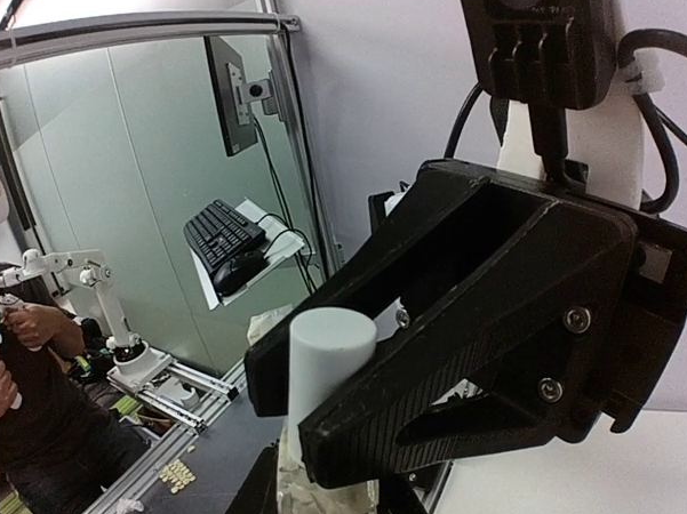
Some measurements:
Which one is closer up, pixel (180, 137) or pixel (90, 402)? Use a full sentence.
Out of pixel (180, 137) and pixel (90, 402), closest to the camera is pixel (90, 402).
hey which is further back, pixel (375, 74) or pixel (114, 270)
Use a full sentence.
From the camera's viewpoint, the farther of pixel (375, 74) and pixel (114, 270) is pixel (114, 270).
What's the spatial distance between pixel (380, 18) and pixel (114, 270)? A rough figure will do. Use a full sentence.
Pixel (114, 270) lies at a distance from pixel (380, 18) of about 213 centimetres.
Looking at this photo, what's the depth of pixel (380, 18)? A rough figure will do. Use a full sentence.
The depth of pixel (380, 18) is 55 centimetres.
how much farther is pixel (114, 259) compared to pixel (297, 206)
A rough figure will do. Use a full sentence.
Depth-wise, pixel (114, 259) exceeds pixel (297, 206) by 121 centimetres.
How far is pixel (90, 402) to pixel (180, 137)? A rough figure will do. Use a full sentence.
In the real scene, pixel (90, 402) and pixel (180, 137) are separated by 97 centimetres, point to point.
